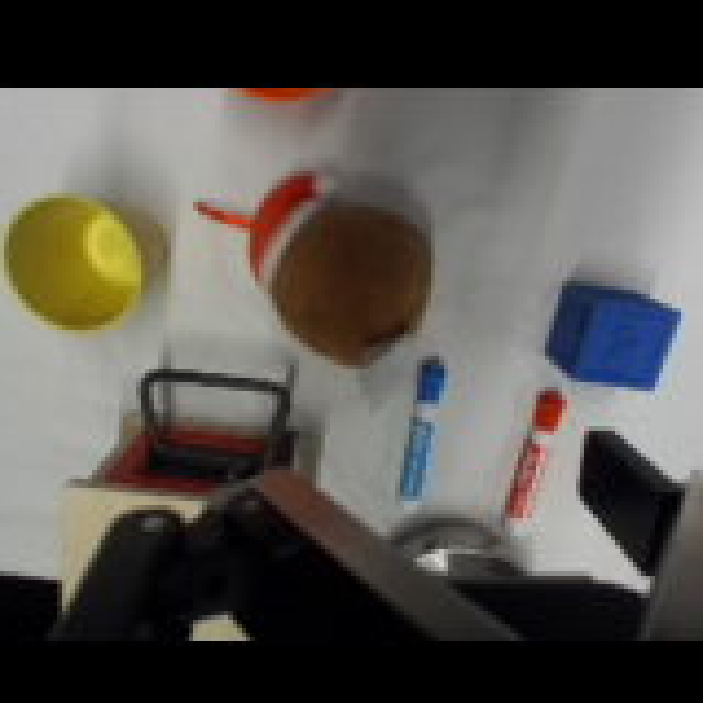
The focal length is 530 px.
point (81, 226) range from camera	356 mm.
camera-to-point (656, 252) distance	376 mm.
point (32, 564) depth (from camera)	448 mm.
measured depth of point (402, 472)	421 mm.
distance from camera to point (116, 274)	375 mm.
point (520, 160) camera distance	359 mm.
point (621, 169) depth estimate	361 mm.
